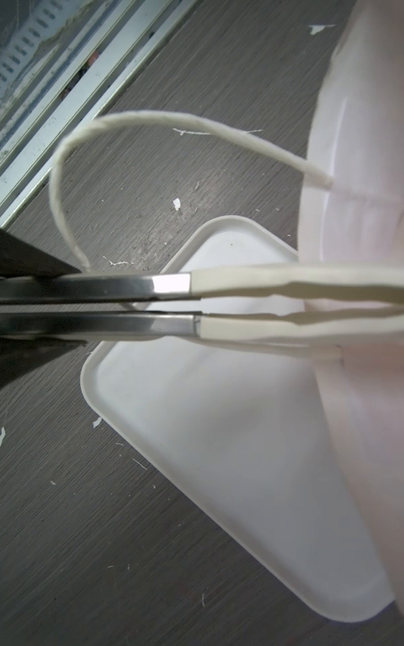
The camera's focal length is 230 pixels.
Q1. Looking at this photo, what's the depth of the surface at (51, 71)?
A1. 23.5 centimeters

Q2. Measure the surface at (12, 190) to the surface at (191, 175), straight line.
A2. 18.3 centimeters

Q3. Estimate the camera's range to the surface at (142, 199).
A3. 22.3 centimeters

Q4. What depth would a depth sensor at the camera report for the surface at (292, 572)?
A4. 19.6 centimeters

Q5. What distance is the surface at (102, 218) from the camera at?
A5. 22.9 centimeters

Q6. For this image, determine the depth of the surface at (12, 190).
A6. 24.3 centimeters

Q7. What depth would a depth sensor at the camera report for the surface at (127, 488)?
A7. 22.4 centimeters

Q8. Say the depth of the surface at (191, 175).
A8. 21.7 centimeters

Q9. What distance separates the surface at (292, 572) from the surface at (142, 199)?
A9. 36.0 centimeters

